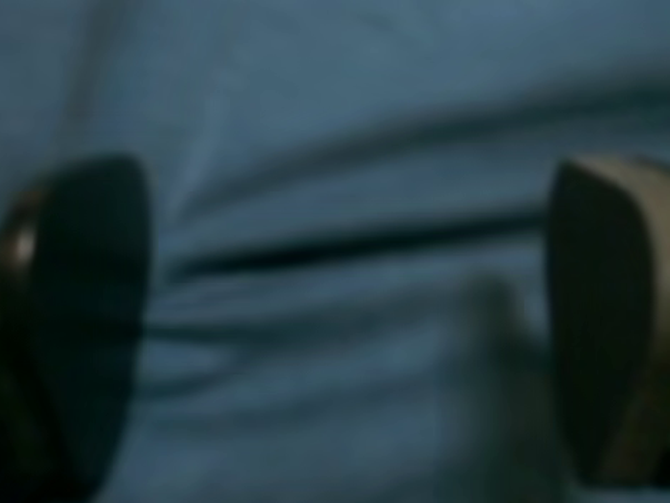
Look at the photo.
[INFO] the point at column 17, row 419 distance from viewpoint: 8.3 centimetres
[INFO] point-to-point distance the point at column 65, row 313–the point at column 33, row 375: 0.8 centimetres
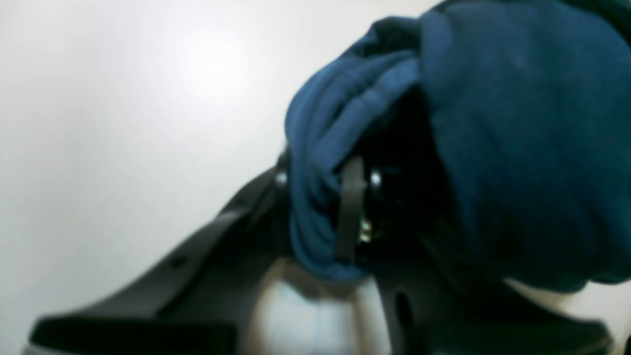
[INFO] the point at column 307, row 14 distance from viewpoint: 12.7 centimetres
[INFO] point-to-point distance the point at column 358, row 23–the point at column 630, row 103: 10.7 centimetres
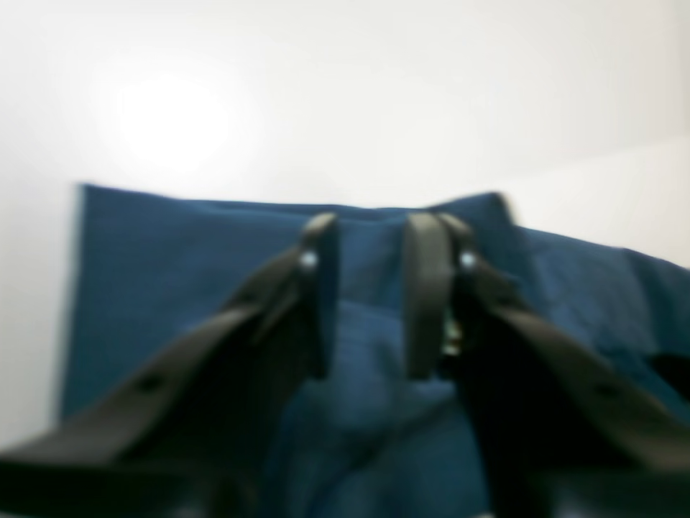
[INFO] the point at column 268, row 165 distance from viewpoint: 22.4 centimetres
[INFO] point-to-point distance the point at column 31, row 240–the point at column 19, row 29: 10.1 centimetres
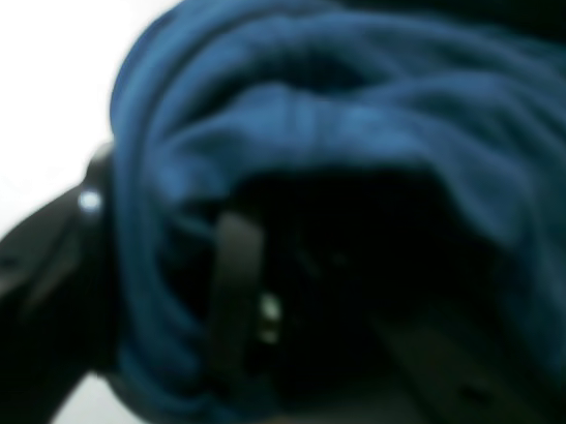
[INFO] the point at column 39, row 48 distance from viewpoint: 22.5 centimetres
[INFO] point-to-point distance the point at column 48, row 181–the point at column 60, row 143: 1.7 centimetres
